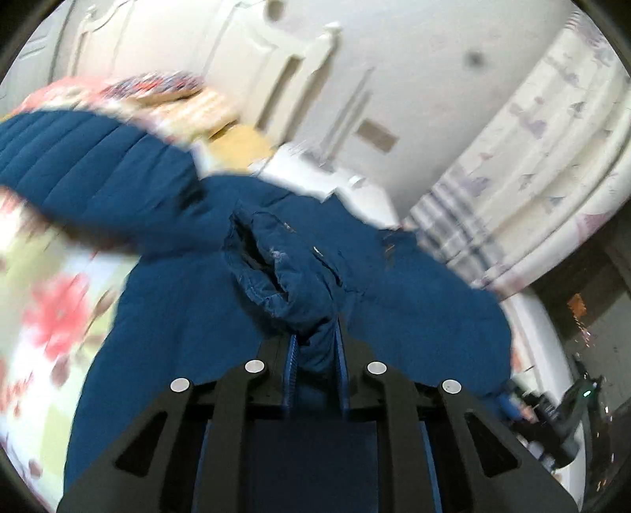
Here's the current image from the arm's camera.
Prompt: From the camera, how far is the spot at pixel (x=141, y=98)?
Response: Roughly 45.1 centimetres.

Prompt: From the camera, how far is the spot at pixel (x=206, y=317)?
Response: Roughly 15.3 centimetres.

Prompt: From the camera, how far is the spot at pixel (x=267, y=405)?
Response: Roughly 6.1 centimetres.

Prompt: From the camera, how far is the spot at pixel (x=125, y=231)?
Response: Roughly 15.4 centimetres.

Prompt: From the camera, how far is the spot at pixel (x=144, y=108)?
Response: Roughly 48.1 centimetres.

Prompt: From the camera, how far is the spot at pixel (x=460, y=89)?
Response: Roughly 70.7 centimetres.

